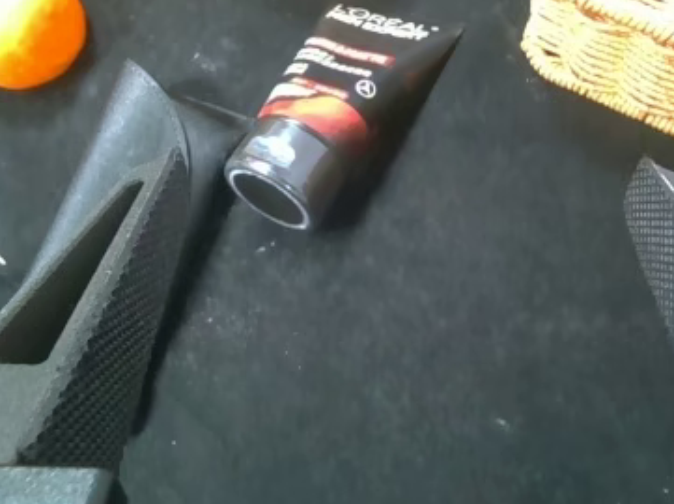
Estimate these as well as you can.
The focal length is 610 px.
From the round orange fruit at pixel [12, 10] to the tube at pixel [368, 60]: what is the 3D move in camera-relative left/right, up/down and forward/back?

7.5 inches right, then 1.5 inches down, then 1.5 inches back

At a 1 inch opening, is the tube too wide for the gripper fingers?

yes

